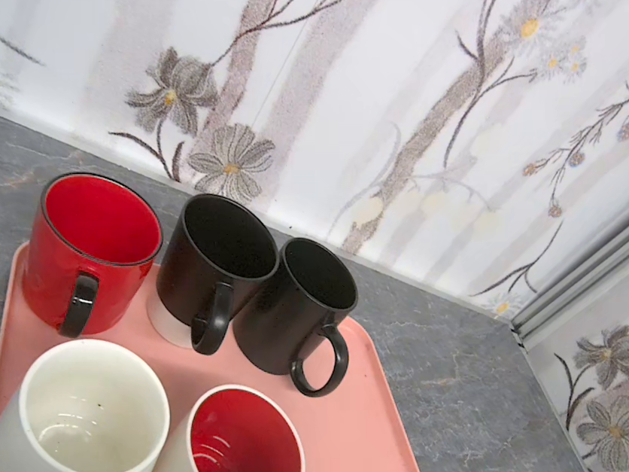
is the all-black mug at (296, 312) more than 20 cm across
(A) No
(B) Yes
(A)
In relation to the white ceramic mug at (80, 431), is the all-black mug at (296, 312) right or left in the image?
(A) left
(B) right
(B)
Picture-wise, does getting the white ceramic mug at (80, 431) to the all-black mug at (296, 312) require moving it down or up?
(A) down
(B) up
(B)
Relative to the red mug at (80, 293), which way is the all-black mug at (296, 312) in the photo: right or left?
(A) left
(B) right
(B)
